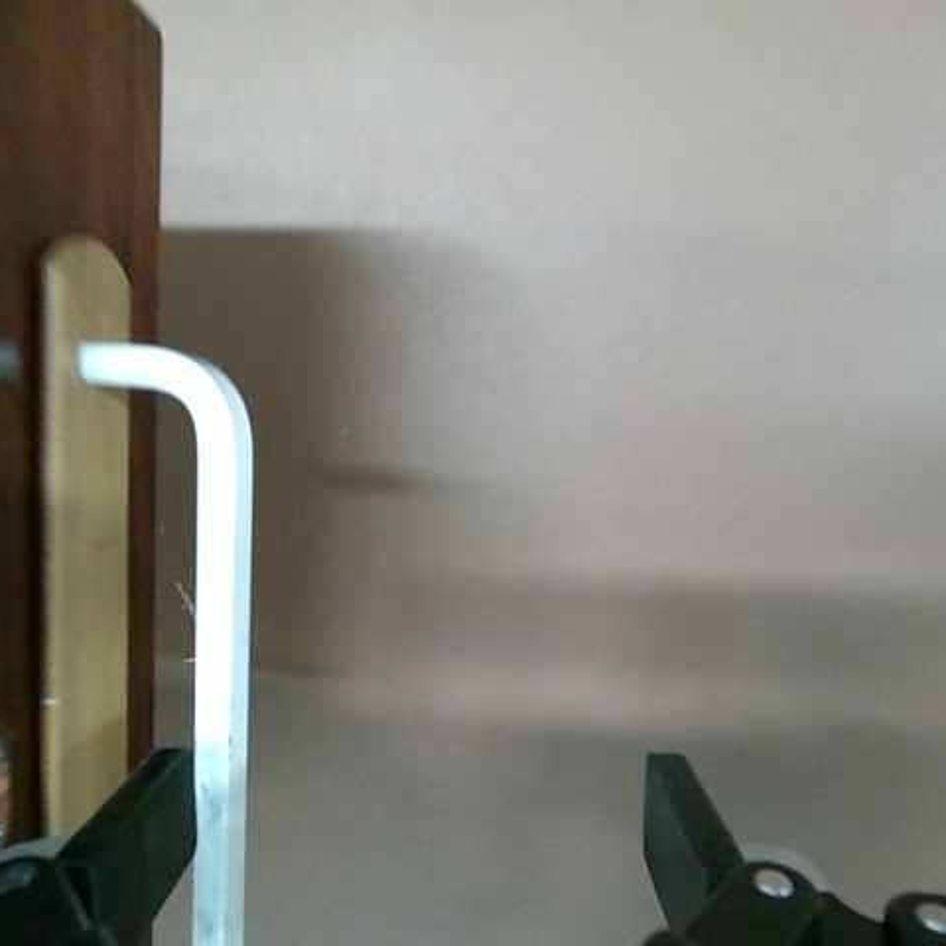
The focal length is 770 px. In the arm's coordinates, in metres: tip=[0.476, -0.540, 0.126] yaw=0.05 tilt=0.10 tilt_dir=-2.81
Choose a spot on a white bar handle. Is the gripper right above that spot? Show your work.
White bar handle: at (170, 373)
Where the gripper would land: (478, 603)
Error right in the picture ≈ -0.044 m
Error up in the picture ≈ 0.085 m
Picture right, in the arm's axes = (cos(yaw), sin(yaw)) = (cos(0.05), sin(0.05)) = (0.999, 0.050)
Picture up, in the arm's axes = (-sin(yaw), cos(yaw)) = (-0.050, 0.999)
Move = error right * picture right + error up * picture up = -0.044 * (0.999, 0.050) + 0.085 * (-0.050, 0.999) = (-0.048, 0.083) m
Goal = tip + move = (0.476, -0.540) + (-0.048, 0.083) = (0.428, -0.457) m
Length of the move = sqrt((-0.048)^2 + 0.083^2) = 0.096 m
Lined up (within 0.02 m)? 0.096 >= 0.02, so no
